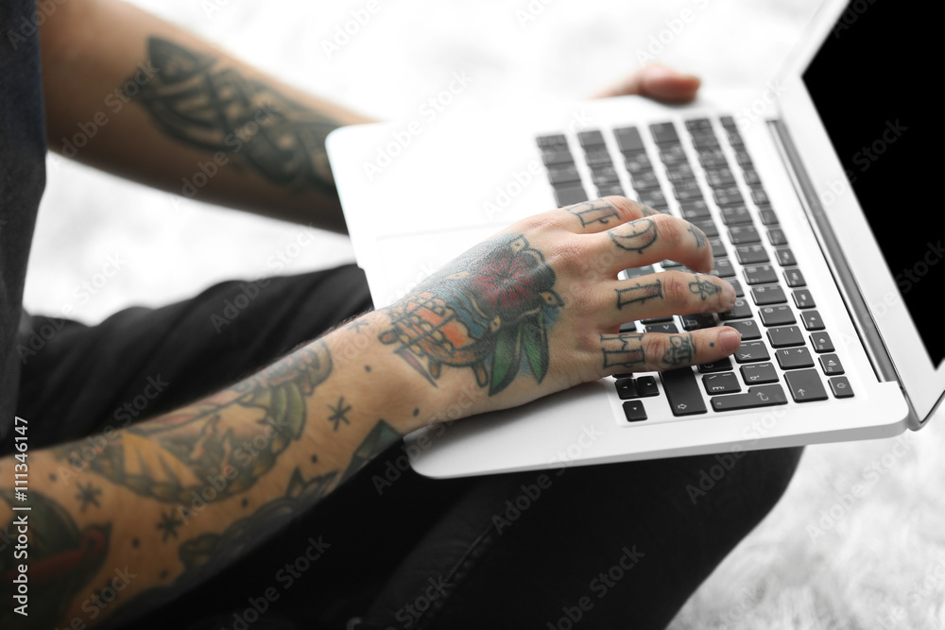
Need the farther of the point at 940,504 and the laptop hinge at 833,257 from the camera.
the point at 940,504
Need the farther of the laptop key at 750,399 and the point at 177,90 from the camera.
the point at 177,90
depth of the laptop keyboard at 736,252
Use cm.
69.9 cm
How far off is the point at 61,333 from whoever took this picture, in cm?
73.3 cm
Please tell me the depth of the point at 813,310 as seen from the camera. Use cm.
67.2 cm
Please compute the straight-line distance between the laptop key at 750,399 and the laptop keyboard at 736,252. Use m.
0.102 m
